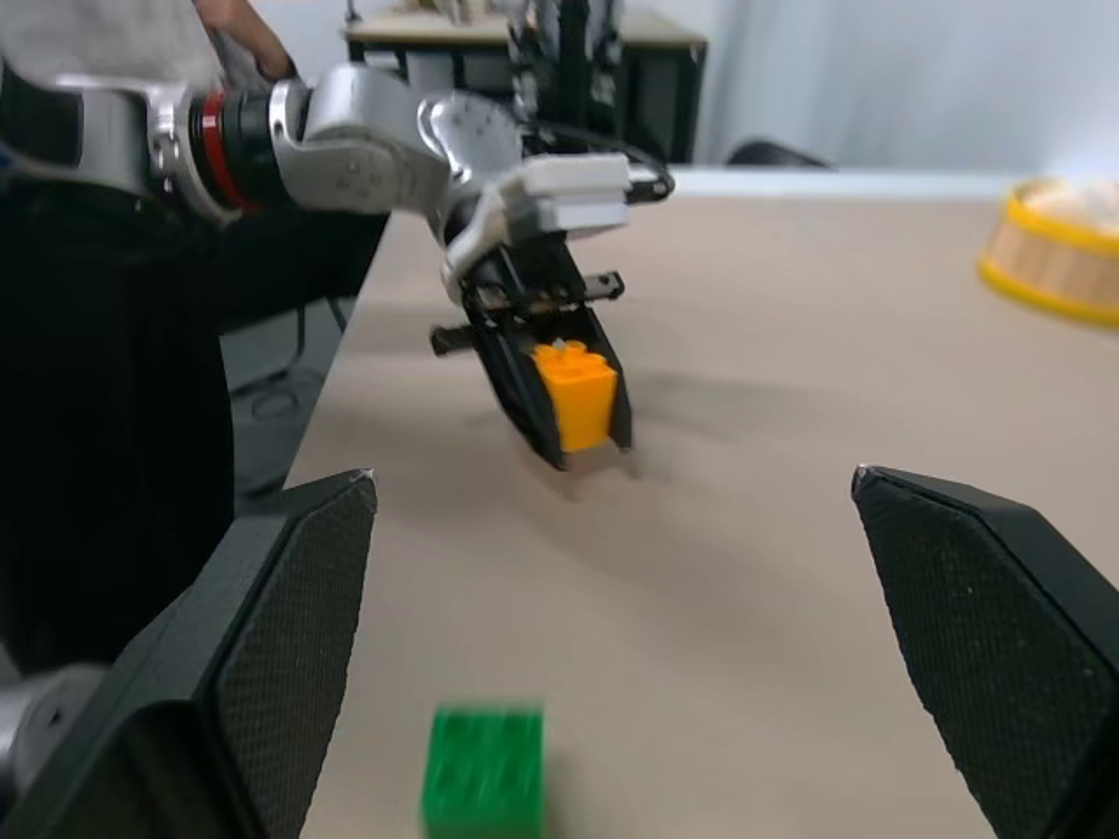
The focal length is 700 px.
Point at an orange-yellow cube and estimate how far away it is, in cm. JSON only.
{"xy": [577, 394], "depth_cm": 29.6}
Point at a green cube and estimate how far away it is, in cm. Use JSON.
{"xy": [481, 792], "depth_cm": 16.5}
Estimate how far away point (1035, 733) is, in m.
0.066
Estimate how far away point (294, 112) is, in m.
0.335
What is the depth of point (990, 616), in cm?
7.3
